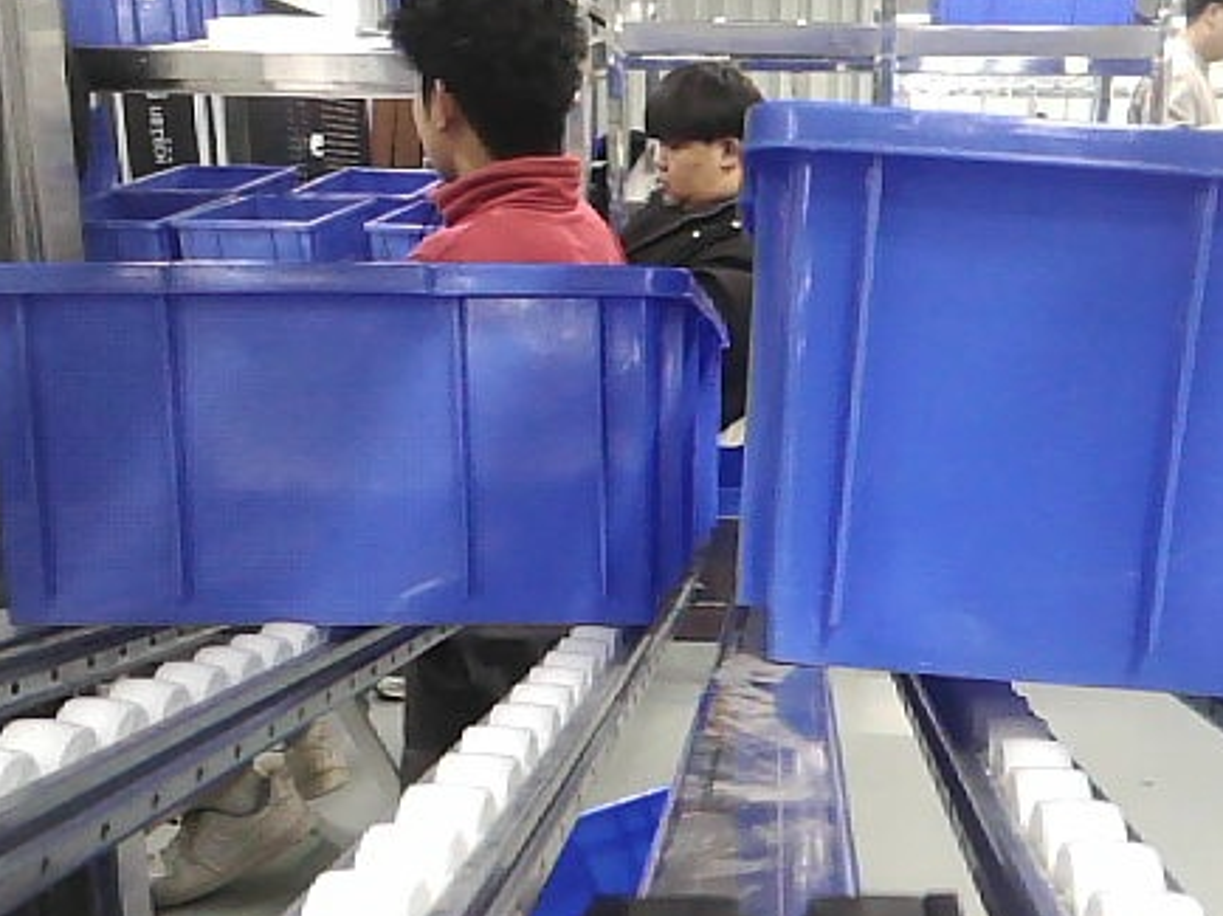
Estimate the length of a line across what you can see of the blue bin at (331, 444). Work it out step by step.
Actual size ≈ 17.1 cm
Edges: (331, 620), (332, 264)
Apparent size = √((332 - 331)² + (620 - 264)²) = 356 px
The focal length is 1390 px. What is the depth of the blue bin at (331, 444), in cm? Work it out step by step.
Distance from the camera = focal length × actual size / apparent size = 1390 × 17.1 / 356 = 66.8 cm
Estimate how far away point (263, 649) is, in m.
0.61
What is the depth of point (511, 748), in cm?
47.4
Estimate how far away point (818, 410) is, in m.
0.43
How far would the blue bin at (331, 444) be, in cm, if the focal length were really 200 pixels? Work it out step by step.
Distance from the camera = focal length × actual size / apparent size = 200 × 17.1 / 356 = 9.6 cm
